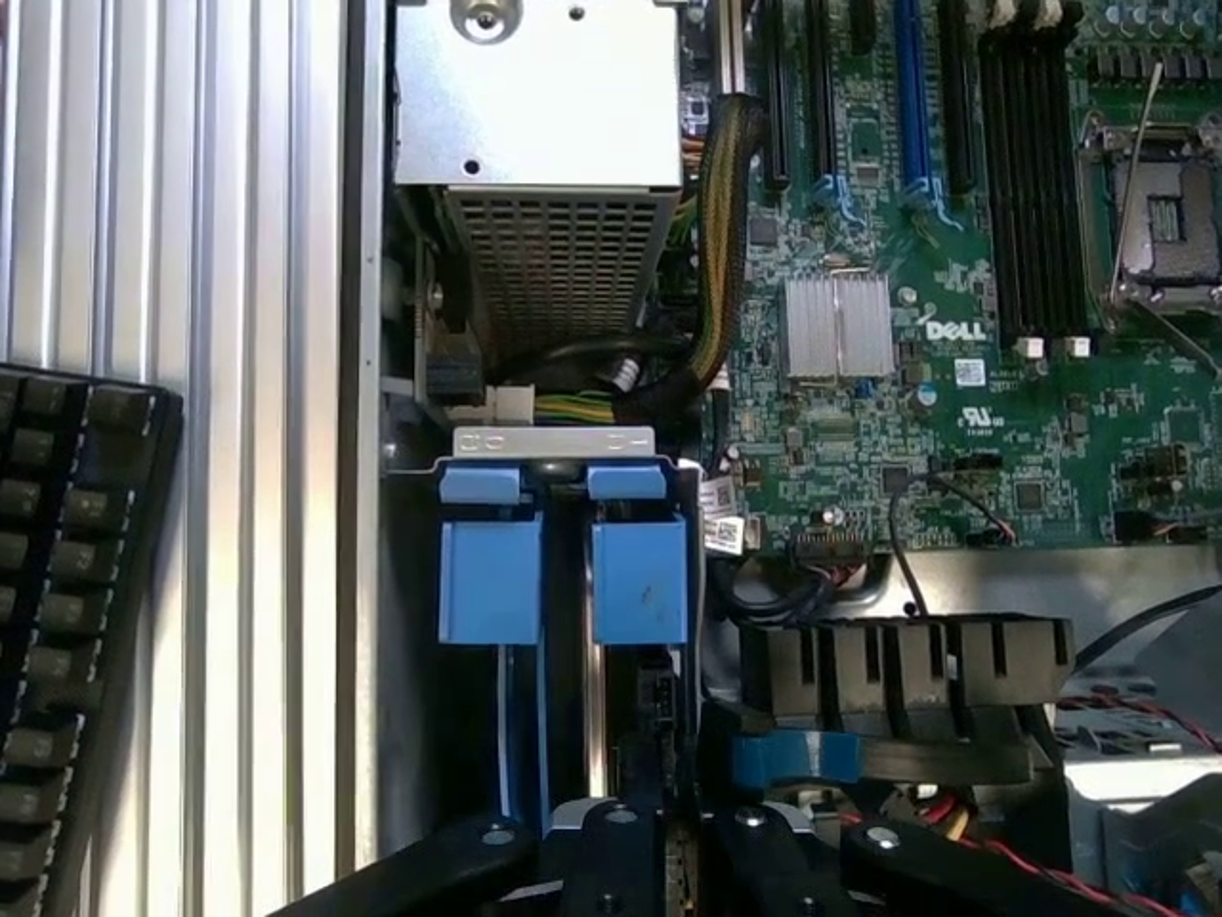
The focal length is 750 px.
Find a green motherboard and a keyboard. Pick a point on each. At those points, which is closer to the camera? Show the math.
Green motherboard: at (1093, 447), depth ≈ 31.5 cm
Keyboard: at (86, 444), depth ≈ 28.1 cm
Comparison: 28.1 < 31.5
Closer: keyboard
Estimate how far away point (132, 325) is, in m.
0.316
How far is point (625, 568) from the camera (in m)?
0.161
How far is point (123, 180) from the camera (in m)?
0.322
